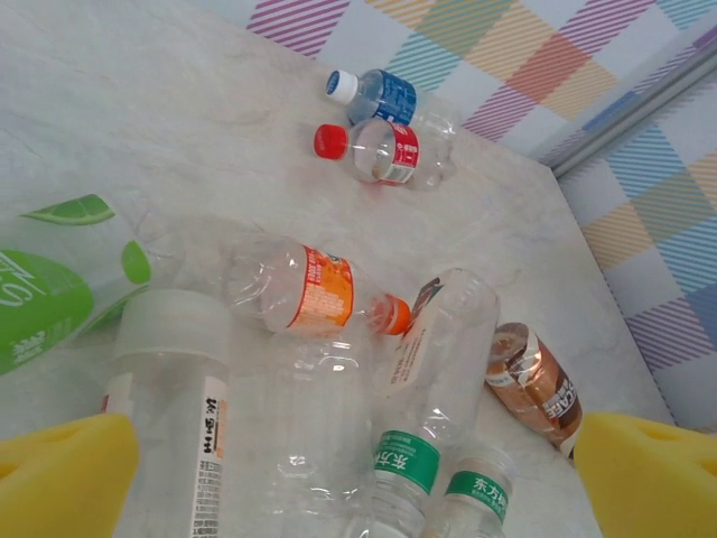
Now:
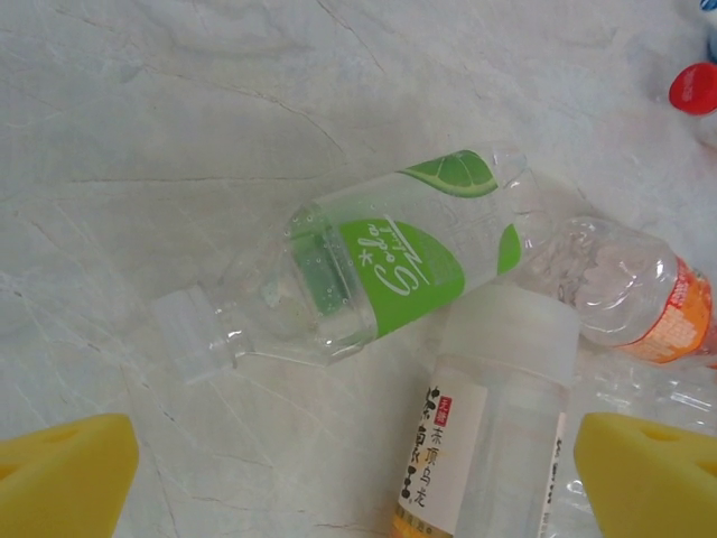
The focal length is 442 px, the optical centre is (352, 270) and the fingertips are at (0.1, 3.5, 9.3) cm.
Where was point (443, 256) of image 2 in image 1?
[58, 270]
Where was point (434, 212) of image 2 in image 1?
[45, 239]
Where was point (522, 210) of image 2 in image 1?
[145, 230]
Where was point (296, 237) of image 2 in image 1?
out of view
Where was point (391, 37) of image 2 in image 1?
[45, 130]
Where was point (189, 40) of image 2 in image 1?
out of view
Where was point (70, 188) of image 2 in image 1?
out of view
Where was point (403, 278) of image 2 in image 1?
[14, 292]
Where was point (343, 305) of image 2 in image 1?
out of view
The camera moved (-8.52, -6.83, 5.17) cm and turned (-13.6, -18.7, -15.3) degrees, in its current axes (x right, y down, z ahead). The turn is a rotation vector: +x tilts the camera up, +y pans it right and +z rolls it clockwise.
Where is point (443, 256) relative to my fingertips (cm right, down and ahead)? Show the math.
In image 1: (58, 270)
Lens distortion: small
Corrected for the turn = (58, 270) rotated by (13.6, 18.7, 15.3) degrees = (247, 118)
Shift in x = 247 - 443 = -196 px
Pixels from centre = 247 - 352 = -105 px
Depth = (focal length × move right - pixels from centre × move ahead) / shift = (442 × (-8.52) - (-105) × 5.17) / (-196) = (-3765.84 - (-542.85)) / (-196) = -3222.99 / (-196) = 16.4 cm
Right of the camera = (x - centre x) × depth / focal length = (443 - 352) × 16.4 / 442 = 3.4 cm
Down from the camera = (y - centre y) × depth / focal length = (256 - 270) × 16.4 / 442 = -0.5 cm
From the fingertips = (right, down, depth) - fingertips = (3.4, -0.5, 16.4) - (0.1, 3.5, 9.3) = (3.3, -4.0, 7.1) cm
Would closing now pinch that exact spot? no
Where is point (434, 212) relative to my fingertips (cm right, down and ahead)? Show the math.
In image 1: (45, 239)
Lens distortion: small
Corrected for the turn = (45, 239) rotated by (13.6, 18.7, 15.3) degrees = (242, 86)
Shift in x = 242 - 434 = -192 px
Pixels from centre = 242 - 352 = -110 px
Depth = (focal length × move right - pixels from centre × move ahead) / shift = (442 × (-8.52) - (-110) × 5.17) / (-192) = (-3765.84 - (-568.7)) / (-192) = -3197.14 / (-192) = 16.7 cm
Right of the camera = (x - centre x) × depth / focal length = (434 - 352) × 16.7 / 442 = 3.1 cm
Down from the camera = (y - centre y) × depth / focal length = (212 - 270) × 16.7 / 442 = -2.2 cm
From the fingertips = (right, down, depth) - fingertips = (3.1, -2.2, 16.7) - (0.1, 3.5, 9.3) = (3.0, -5.7, 7.4) cm
Would closing now pinch that exact spot? no
